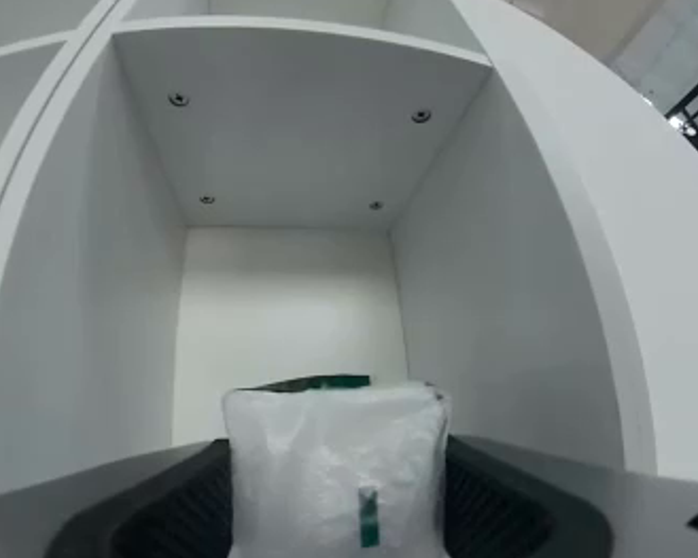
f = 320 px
- Check if point (x=385, y=113) is closer to camera than point (x=554, y=525).
= No.
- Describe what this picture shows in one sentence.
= A gripper with dark pads holds a white, plastic-wrapped package in front of an open compartment of a white shelving unit.
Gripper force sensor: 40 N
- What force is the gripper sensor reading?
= The gripper force sensor reads 40 N.
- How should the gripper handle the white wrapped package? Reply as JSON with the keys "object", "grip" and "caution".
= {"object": "white wrapped package", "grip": "hold it by its two opposite sides with gentle, even pressure", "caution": "avoid squeezing hard or snagging the wrapping"}
- In this photo, does point (x=489, y=548) lie less than 3 centimetres from the point the shot was taken from?
= No.
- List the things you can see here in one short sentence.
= I can see a white shelving unit, screws in a shelf board, a white wrapped package with green tape-like pieces, and a gripper with dark pads.
- Give me the depth of the white shelf seen at (x=295, y=323). (Unit: cm)
= 35
- What's the range from the camera to point (x=338, y=175)? (Unit: cm)
= 30
